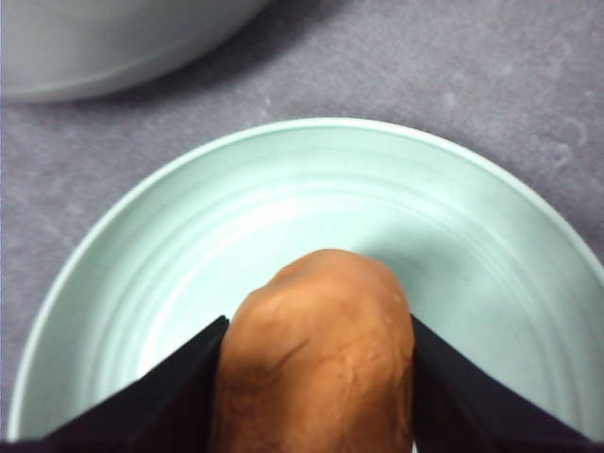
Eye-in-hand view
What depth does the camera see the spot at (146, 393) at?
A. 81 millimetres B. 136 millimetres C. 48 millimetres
A. 81 millimetres

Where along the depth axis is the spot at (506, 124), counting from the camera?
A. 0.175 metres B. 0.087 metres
A. 0.175 metres

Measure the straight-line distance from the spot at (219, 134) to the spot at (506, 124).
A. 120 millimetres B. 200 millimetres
A. 120 millimetres

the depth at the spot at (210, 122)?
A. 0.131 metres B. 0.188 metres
B. 0.188 metres

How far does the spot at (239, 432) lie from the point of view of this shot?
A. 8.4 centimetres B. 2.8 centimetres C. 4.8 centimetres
A. 8.4 centimetres

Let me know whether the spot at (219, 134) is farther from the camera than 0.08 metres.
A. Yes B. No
A. Yes

